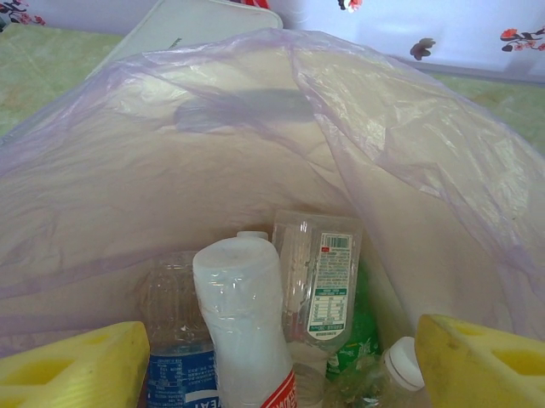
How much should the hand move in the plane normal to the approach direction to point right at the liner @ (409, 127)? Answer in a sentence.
Move the gripper 6.0 centimeters right and 4.1 centimeters up.
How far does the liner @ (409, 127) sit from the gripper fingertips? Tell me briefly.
Around 11.1 centimeters to the liner @ (409, 127).
